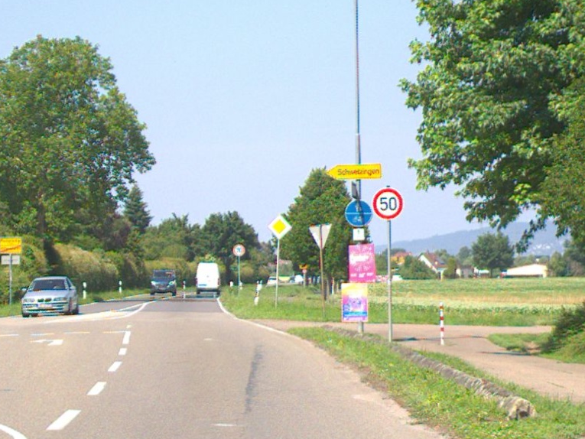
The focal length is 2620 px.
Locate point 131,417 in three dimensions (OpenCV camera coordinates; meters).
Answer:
(-1.56, 1.90, 25.38)

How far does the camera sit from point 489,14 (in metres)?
52.5

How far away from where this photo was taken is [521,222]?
5380 cm

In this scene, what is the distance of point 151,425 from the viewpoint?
24.3 metres

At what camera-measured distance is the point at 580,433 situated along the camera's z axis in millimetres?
23097

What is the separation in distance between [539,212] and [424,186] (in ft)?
19.1

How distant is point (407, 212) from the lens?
48.4 m

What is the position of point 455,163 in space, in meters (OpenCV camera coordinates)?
(3.32, -1.14, 53.32)

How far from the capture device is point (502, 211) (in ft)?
181

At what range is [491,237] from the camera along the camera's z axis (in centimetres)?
4830

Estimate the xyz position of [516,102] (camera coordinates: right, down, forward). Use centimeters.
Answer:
(438, -226, 5138)

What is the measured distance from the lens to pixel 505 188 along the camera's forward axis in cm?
5328

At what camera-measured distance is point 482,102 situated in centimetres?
5206

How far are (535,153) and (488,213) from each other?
12.9 feet
